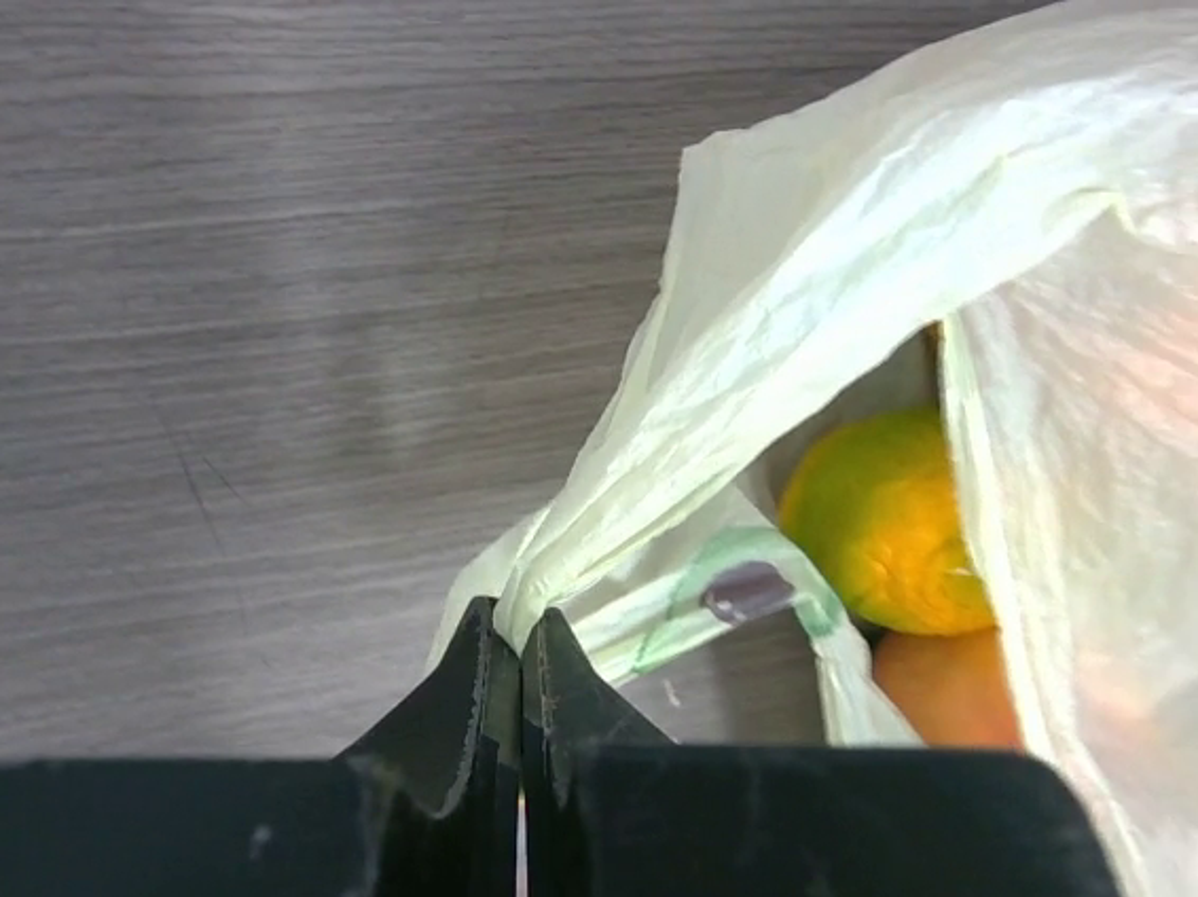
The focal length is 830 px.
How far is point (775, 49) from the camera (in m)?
0.223
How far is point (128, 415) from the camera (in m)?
0.203
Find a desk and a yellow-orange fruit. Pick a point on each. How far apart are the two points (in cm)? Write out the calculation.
Desk: at (174, 318), depth: about 20.0 cm
Yellow-orange fruit: at (894, 519), depth: about 20.7 cm
Difference across the image: about 18.3 cm
Depth difference = 20.7 - 20.0 = 0.7 cm
Straight-line distance = sqrt(difference across the image^2 + depth difference^2) = sqrt(18.3^2 + 0.7^2) = 18.3 cm
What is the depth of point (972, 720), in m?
0.229
